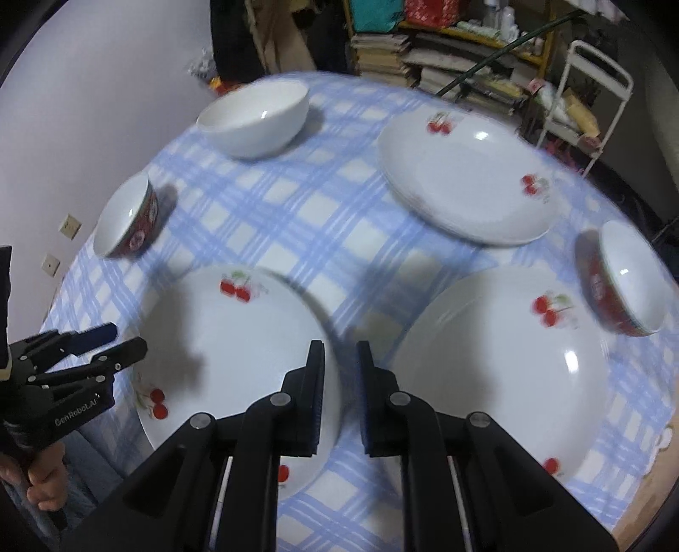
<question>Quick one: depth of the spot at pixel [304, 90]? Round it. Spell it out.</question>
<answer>Twenty-four centimetres.</answer>
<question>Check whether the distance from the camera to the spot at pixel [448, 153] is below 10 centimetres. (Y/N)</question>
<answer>N.</answer>
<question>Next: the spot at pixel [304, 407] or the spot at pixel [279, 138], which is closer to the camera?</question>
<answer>The spot at pixel [304, 407].</answer>
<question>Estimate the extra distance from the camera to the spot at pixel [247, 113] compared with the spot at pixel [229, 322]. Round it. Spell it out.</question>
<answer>Nine centimetres.</answer>
